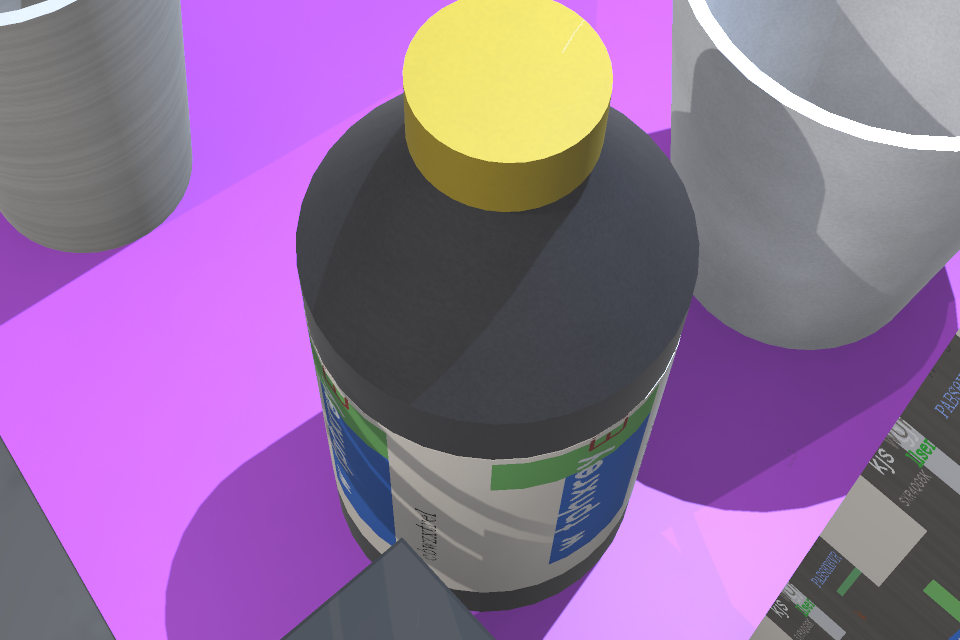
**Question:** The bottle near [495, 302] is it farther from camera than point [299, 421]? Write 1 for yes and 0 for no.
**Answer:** 0

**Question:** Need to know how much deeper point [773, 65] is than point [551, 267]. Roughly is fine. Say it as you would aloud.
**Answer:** one hundred thirty-nine millimetres

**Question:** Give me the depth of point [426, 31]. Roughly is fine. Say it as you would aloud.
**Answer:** two hundred seventeen millimetres

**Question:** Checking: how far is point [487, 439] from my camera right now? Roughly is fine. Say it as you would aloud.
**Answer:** two hundred forty-six millimetres

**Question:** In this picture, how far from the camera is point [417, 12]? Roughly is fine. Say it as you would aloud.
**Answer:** four hundred ten millimetres

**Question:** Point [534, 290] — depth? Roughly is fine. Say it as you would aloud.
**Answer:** two hundred twenty-nine millimetres

